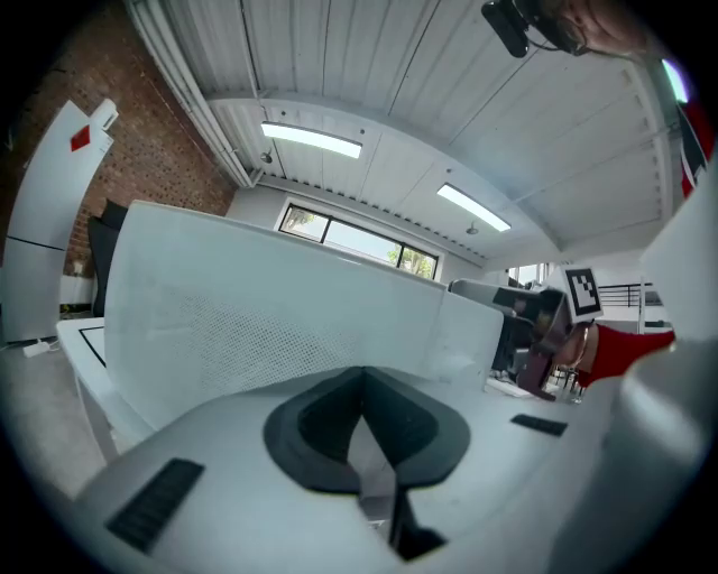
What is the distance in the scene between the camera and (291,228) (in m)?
3.09

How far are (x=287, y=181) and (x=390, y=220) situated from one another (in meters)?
2.12

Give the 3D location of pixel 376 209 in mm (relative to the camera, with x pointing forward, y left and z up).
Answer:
(3073, -344, 1512)

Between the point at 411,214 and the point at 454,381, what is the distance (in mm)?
3322

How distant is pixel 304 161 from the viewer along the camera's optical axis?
2218 mm

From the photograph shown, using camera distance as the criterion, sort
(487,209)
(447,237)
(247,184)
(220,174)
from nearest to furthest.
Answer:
1. (487,209)
2. (220,174)
3. (247,184)
4. (447,237)

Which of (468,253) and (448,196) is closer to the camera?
(448,196)

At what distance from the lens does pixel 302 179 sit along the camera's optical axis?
2.70m

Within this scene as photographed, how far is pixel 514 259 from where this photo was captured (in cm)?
273.0

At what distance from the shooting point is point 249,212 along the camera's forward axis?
8.883 feet

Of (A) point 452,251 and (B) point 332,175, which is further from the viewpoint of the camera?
(A) point 452,251

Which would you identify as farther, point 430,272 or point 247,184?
point 430,272

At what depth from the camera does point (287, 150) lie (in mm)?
2011

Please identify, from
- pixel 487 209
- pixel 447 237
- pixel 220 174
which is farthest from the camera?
pixel 447 237

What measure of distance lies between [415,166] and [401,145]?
0.36m

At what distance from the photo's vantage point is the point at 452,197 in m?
1.70

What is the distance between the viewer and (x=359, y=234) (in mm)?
3364

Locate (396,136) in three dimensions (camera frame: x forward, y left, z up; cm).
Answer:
(131.2, -37.3, 148.8)

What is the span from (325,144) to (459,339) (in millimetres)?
2084

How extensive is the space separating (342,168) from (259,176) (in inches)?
64.89

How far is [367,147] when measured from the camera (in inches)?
68.66

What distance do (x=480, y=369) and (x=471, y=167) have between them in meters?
2.16

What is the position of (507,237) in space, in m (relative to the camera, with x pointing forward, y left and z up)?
(2.460, -2.748, 0.932)
